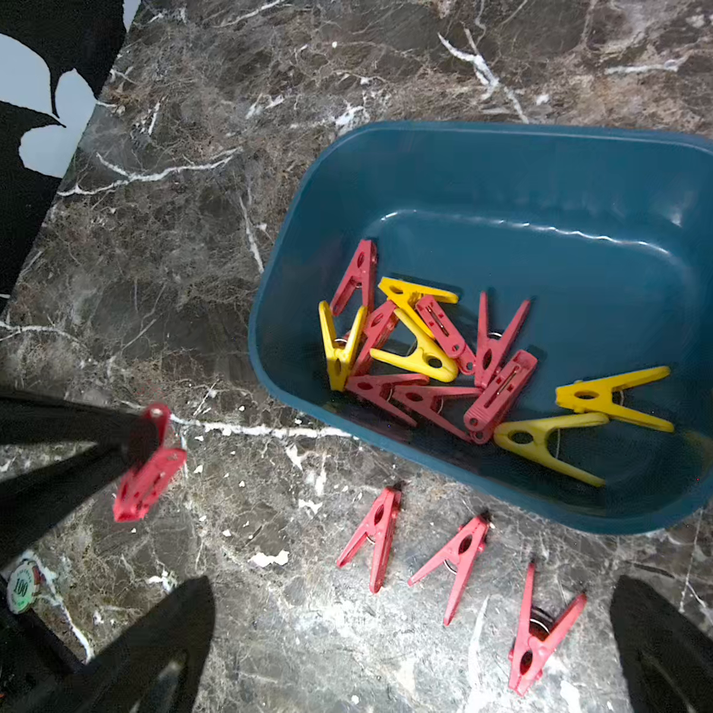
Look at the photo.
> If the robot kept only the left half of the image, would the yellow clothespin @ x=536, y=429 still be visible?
no
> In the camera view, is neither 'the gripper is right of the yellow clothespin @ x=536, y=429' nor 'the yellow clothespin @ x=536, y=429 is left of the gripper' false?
no
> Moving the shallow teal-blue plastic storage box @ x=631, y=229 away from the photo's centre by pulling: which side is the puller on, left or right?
right
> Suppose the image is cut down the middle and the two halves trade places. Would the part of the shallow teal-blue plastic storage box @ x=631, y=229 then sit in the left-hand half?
yes
